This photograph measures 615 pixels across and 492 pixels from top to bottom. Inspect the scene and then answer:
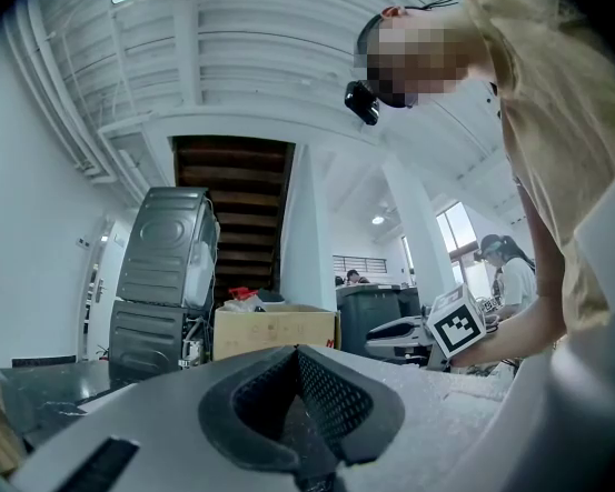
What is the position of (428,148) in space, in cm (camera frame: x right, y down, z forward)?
(152.2, -125.3, 173.4)

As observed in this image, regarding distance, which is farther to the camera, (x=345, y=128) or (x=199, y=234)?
(x=345, y=128)

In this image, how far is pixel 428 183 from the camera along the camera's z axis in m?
1.947

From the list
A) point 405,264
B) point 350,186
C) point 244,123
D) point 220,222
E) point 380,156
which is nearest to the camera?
point 244,123

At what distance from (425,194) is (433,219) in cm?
28.6

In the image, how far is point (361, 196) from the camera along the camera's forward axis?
189.90 inches

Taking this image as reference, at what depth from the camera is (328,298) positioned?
984 millimetres

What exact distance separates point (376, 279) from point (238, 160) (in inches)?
238.77

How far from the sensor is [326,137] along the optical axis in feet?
4.791

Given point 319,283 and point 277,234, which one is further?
point 277,234

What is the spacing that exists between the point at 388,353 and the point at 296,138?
1.738m

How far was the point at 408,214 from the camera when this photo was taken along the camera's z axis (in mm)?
1390

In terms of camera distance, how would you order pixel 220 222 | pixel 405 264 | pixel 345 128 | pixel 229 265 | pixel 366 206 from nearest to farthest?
pixel 345 128 < pixel 220 222 < pixel 229 265 < pixel 366 206 < pixel 405 264

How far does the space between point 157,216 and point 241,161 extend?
1.108 metres

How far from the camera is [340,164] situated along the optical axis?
12.445 ft

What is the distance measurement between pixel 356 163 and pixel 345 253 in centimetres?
330.8

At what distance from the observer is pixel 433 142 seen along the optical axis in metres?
1.650

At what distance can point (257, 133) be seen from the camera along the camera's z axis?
1.384 metres

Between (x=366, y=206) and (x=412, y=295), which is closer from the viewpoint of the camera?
(x=412, y=295)

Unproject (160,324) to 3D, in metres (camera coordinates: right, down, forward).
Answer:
(-0.817, 0.427, 0.683)

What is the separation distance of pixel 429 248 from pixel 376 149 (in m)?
1.113

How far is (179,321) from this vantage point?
72.8cm

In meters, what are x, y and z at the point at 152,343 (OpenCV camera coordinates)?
(-0.853, 0.527, 0.624)
